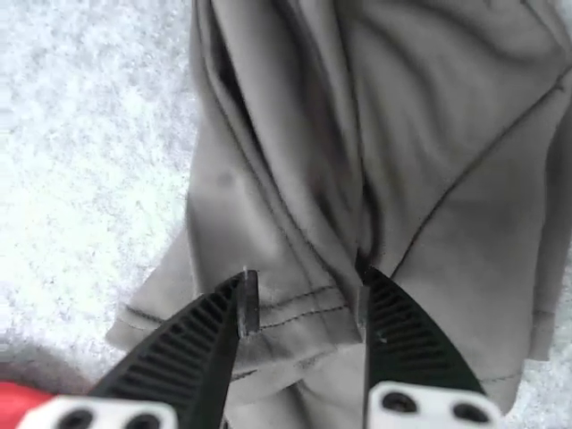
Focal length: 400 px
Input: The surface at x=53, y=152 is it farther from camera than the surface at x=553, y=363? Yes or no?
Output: Yes.
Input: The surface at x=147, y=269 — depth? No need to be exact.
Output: 207 mm.
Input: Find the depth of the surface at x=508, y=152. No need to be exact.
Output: 143 mm.
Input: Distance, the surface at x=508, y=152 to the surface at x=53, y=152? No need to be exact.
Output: 208 mm.
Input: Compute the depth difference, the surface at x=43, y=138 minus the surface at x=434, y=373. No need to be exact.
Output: 125 mm.
